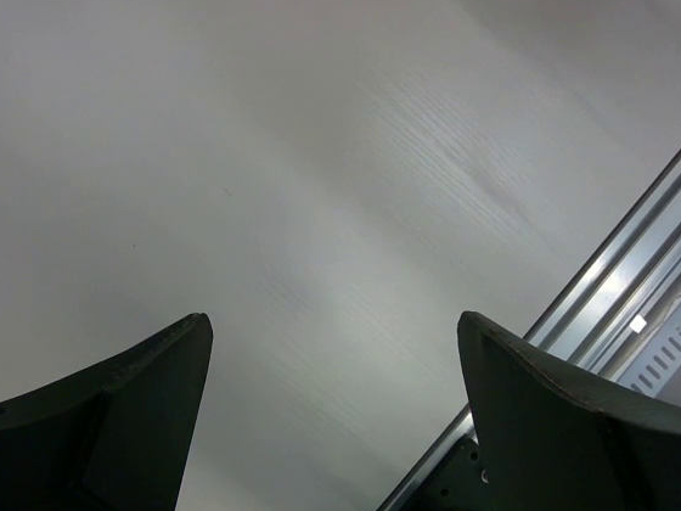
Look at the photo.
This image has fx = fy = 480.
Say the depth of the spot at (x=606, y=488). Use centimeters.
The spot at (x=606, y=488) sits about 6.7 centimeters away.

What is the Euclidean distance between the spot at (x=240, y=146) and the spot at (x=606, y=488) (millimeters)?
Best guess: 357 millimeters.

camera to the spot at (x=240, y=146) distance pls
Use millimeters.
The spot at (x=240, y=146) sits about 381 millimeters away.

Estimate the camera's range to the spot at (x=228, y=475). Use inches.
That's 15.3 inches.

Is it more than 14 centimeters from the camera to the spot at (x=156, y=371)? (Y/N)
N

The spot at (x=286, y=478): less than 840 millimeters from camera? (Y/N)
Y

